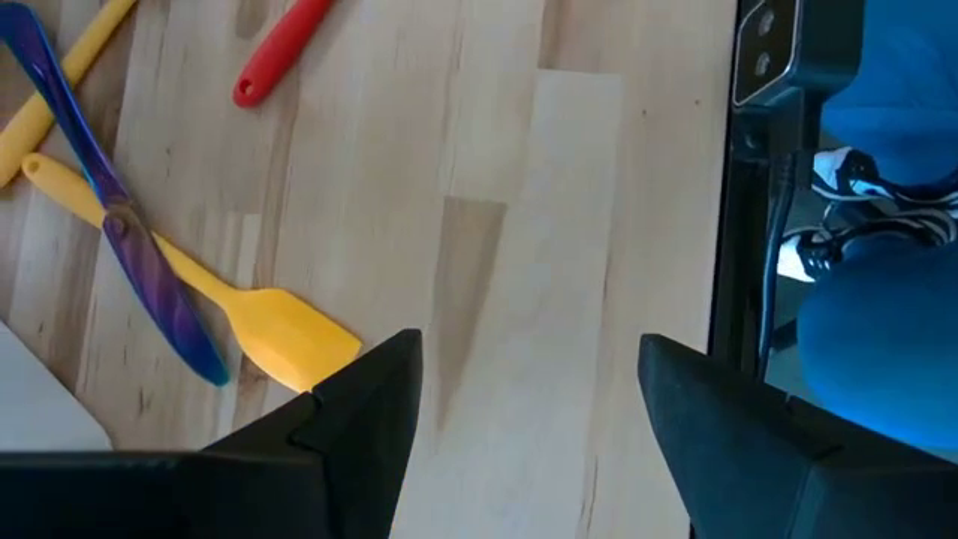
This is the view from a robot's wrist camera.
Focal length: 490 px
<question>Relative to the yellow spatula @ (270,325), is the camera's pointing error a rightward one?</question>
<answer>yes</answer>
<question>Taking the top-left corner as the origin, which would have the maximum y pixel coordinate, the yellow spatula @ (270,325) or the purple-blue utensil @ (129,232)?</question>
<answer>the yellow spatula</answer>
